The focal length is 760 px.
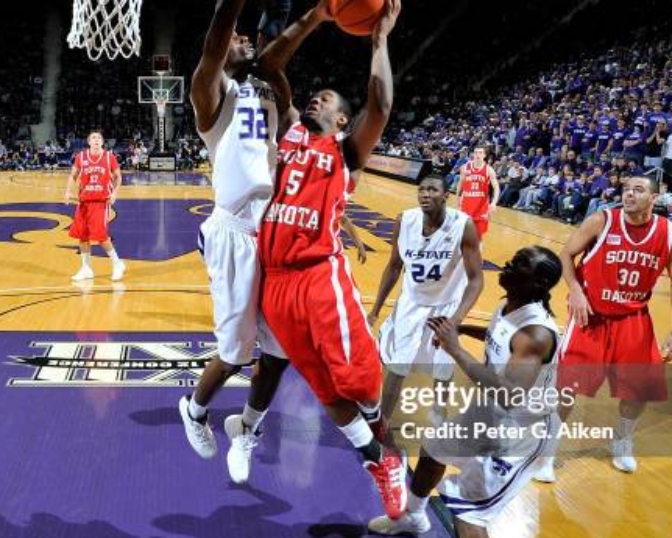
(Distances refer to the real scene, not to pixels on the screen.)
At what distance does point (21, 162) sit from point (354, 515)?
25472 mm

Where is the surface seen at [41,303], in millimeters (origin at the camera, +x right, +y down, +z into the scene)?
(-2948, 343, 7412)

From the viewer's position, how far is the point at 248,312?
3346 millimetres

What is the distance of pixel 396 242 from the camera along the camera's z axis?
464 cm

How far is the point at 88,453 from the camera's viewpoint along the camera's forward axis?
4.13 m

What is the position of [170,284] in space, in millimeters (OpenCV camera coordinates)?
(-1887, 178, 8535)

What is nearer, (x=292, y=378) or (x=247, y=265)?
(x=247, y=265)

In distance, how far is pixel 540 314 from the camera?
2.80 metres

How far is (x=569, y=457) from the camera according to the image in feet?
15.1

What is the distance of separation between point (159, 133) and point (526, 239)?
60.9 feet

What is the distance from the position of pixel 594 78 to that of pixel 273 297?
67.1 feet

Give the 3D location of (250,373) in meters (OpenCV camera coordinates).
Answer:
(-0.64, 0.78, 5.60)

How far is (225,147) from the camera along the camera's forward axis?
3212 millimetres

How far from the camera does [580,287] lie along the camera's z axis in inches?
169

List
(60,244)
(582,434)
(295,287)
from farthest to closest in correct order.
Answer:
(60,244) → (582,434) → (295,287)

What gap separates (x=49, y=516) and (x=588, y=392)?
9.60 feet

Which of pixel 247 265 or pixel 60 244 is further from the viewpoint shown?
pixel 60 244

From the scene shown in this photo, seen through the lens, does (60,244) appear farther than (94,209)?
Yes

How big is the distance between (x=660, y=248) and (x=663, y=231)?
0.10 m

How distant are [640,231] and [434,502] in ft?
6.10

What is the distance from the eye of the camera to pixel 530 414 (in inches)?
107

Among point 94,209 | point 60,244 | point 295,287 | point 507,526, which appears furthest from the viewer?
point 60,244

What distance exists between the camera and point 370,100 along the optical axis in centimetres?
301
